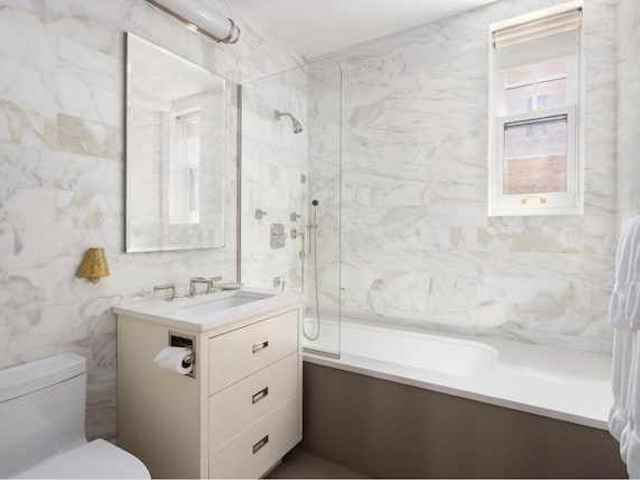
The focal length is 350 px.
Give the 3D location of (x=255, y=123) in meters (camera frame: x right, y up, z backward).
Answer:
(-0.44, 0.80, -2.39)

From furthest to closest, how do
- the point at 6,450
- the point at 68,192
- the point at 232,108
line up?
the point at 232,108
the point at 68,192
the point at 6,450

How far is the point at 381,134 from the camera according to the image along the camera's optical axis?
2769mm

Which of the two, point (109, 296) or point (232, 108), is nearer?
point (109, 296)

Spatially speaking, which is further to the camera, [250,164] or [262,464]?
[250,164]

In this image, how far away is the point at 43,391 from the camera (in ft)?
4.00

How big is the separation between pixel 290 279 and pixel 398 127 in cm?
144

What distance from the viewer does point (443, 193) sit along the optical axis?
2.54m

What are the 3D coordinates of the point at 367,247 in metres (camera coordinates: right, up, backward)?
(0.38, -0.06, -2.84)

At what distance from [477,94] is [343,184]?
1141 mm

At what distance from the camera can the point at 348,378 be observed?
6.09ft

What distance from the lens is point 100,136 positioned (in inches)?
60.5

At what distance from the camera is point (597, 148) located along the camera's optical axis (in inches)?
82.7

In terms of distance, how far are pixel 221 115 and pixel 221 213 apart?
0.61 m

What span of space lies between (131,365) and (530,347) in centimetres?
225

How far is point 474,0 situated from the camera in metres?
2.32

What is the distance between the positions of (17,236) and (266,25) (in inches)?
83.2

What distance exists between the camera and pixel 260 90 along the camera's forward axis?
93.8 inches

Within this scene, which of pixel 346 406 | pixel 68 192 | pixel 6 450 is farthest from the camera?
pixel 346 406

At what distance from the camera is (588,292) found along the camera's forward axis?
2128 millimetres

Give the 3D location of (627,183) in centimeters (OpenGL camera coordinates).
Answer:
(157, 29, -182)

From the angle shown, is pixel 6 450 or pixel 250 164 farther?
pixel 250 164

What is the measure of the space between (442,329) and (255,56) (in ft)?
7.78
